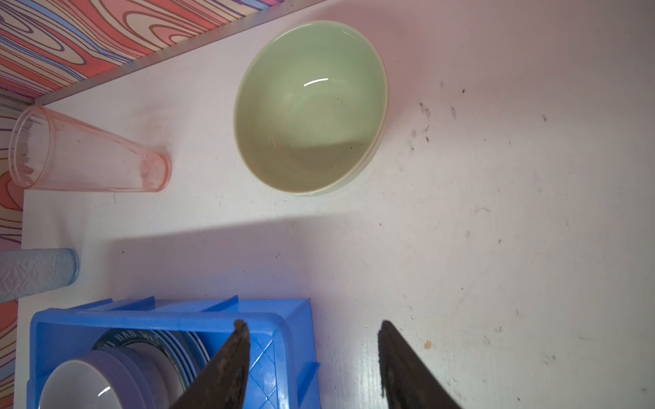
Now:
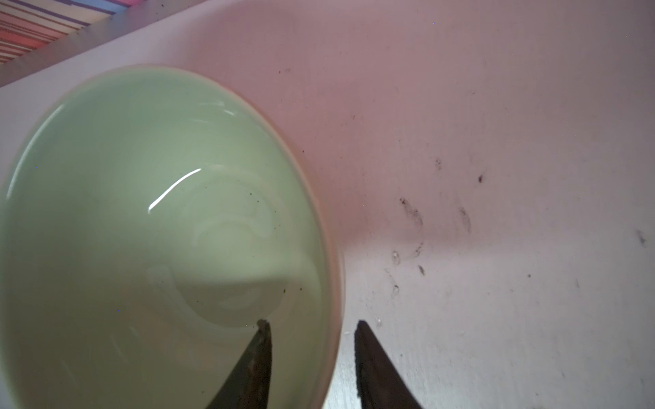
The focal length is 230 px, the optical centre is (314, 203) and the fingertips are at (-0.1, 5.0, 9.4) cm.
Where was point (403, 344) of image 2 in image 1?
[413, 178]
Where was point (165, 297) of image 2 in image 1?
[282, 152]
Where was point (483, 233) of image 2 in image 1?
[462, 118]
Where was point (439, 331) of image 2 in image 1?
[434, 171]
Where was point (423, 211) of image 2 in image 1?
[431, 108]
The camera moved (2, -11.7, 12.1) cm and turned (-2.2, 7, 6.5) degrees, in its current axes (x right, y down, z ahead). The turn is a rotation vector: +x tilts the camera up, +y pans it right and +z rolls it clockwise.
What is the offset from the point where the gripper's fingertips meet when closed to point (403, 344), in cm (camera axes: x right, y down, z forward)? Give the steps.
Same point in image 1: (413, 178)
Lens distortion: small
Corrected for the turn = (413, 178) rotated by (2.2, -7, -6.5) degrees = (378, 161)
Parallax in y = 161 − 344 = -183 px
Pixels from centre = 161 − 203 = -42 px
Depth = (focal length × move down − pixels from centre × move ahead) ÷ parallax = (230 × (-11.7) − (-42) × 12.1) ÷ (-183) = (-2691 − (-508.2)) ÷ (-183) = -2182.8 ÷ (-183) = 11.9 cm
Right of the camera ≈ 4.6 cm
Down from the camera ≈ 6.9 cm
Offset = (right, down, depth) − fingertips = (4.6, 6.9, 11.9) − (-0.1, 5.0, 9.4) = (4.7, 1.9, 2.5) cm
Would closing now pinch that exact spot? no
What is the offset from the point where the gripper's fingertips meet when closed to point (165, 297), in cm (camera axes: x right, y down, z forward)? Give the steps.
Same point in image 1: (282, 152)
Lens distortion: small
Corrected for the turn = (282, 152) rotated by (2.2, -7, -6.5) degrees = (246, 147)
Parallax in y = 147 − 297 = -150 px
Pixels from centre = 147 − 203 = -56 px
Depth = (focal length × move down − pixels from centre × move ahead) ÷ parallax = (230 × (-11.7) − (-56) × 12.1) ÷ (-150) = (-2691 − (-677.6)) ÷ (-150) = -2013.4 ÷ (-150) = 13.4 cm
Right of the camera ≈ -8.7 cm
Down from the camera ≈ 5.2 cm
Offset = (right, down, depth) − fingertips = (-8.7, 5.2, 13.4) − (-0.1, 5.0, 9.4) = (-8.6, 0.2, 4.0) cm
Would closing now pinch that exact spot? no
